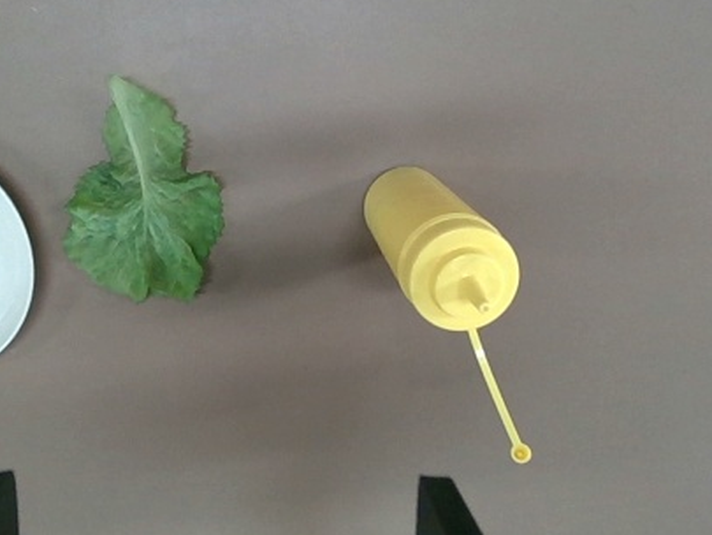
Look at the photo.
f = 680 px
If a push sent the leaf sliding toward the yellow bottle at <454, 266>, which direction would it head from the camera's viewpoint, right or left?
Right.
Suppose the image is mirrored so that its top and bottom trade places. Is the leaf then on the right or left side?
Left.
